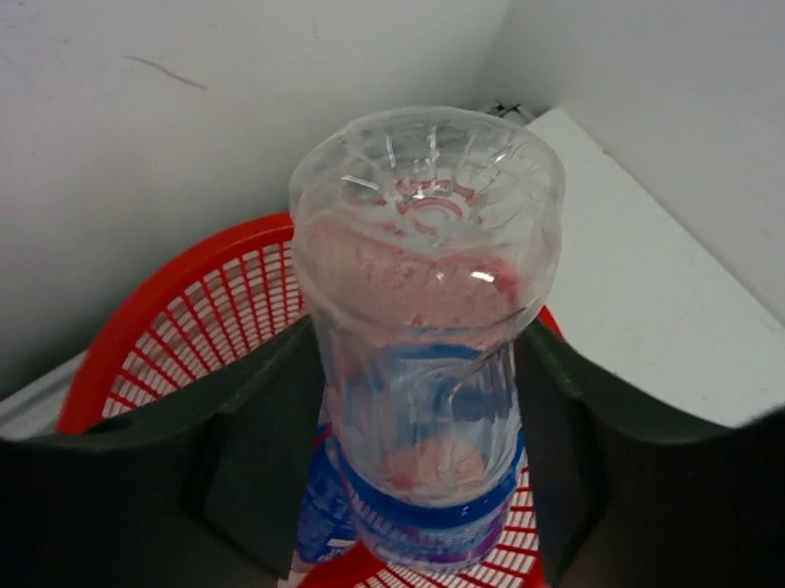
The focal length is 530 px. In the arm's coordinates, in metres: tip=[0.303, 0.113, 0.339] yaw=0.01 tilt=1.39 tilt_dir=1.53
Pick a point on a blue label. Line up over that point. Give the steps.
Blue label: at (328, 534)
Spot straight below the gripper: (418, 326)
Gap right in the picture ≈ 0.002 m
Gap up in the picture ≈ -0.045 m
Picture right, in the arm's axes = (cos(yaw), sin(yaw)) = (cos(0.01), sin(0.01)) = (1.000, 0.010)
Picture up, in the arm's axes = (-sin(yaw), cos(yaw)) = (-0.010, 1.000)
Move = gap right × picture right + gap up × picture up = 0.002 × (1.000, 0.010) + (-0.045) × (-0.010, 1.000) = (0.002, -0.045) m
Target = tip + move = (0.303, 0.113) + (0.002, -0.045) = (0.305, 0.068) m
Distance to move = √(0.002² + (-0.045)²) = 0.045 m
Already lined up (within 0.02 m)? 0.045 ≥ 0.02, so no
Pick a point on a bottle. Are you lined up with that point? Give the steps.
Bottle: at (425, 207)
Spot straight below the gripper: (418, 326)
Gap right in the picture ≈ 0.000 m
Gap up in the picture ≈ 0.036 m
Picture right, in the arm's axes = (cos(yaw), sin(yaw)) = (cos(0.01), sin(0.01)) = (1.000, 0.010)
Picture up, in the arm's axes = (-sin(yaw), cos(yaw)) = (-0.010, 1.000)
Move = gap right × picture right + gap up × picture up = 0.000 × (1.000, 0.010) + 0.036 × (-0.010, 1.000) = (0.000, 0.036) m
Target = tip + move = (0.303, 0.113) + (0.000, 0.036) = (0.303, 0.149) m
Distance to move = √(0.000² + 0.036²) = 0.036 m
Lined up (within 0.02 m)? 0.036 ≥ 0.02, so no
